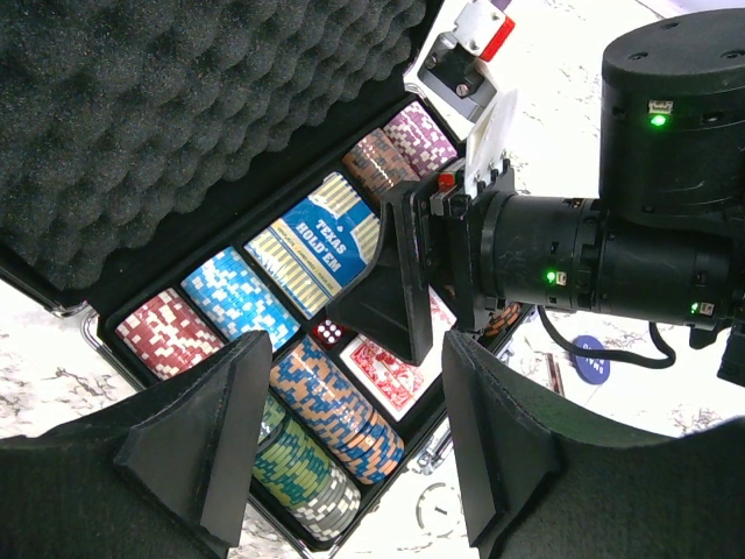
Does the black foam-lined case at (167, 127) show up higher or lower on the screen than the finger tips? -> higher
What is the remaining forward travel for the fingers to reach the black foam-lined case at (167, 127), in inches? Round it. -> 4 in
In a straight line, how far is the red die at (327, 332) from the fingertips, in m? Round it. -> 0.16 m
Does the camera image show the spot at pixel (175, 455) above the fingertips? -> no
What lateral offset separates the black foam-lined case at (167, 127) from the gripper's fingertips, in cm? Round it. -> left: 9 cm
